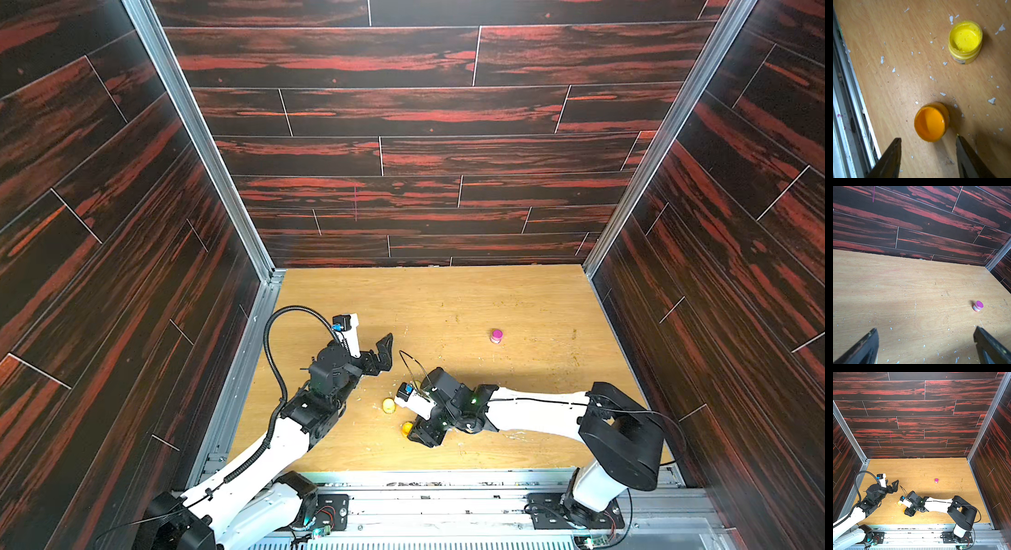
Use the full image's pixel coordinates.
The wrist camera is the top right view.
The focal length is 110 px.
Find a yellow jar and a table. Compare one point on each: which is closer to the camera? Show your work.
Yellow jar: at (965, 42), depth ~ 10.6 cm
Table: at (902, 34), depth ~ 16.0 cm
Comparison: 10.6 < 16.0
Closer to the camera: yellow jar
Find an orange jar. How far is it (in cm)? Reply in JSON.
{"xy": [930, 122], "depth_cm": 10.5}
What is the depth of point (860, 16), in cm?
18.7
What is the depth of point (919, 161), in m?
0.134
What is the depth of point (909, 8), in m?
0.162
